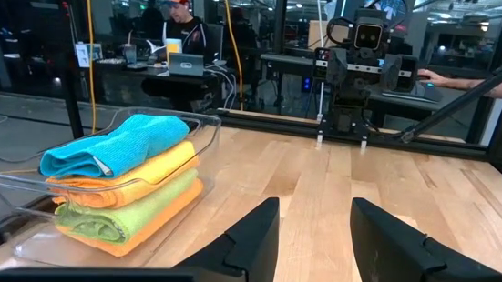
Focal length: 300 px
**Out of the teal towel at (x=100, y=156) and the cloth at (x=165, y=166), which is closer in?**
The teal towel

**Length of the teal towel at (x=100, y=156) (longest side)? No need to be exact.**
16 cm

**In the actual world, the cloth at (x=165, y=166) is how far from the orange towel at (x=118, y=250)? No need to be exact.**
10 cm

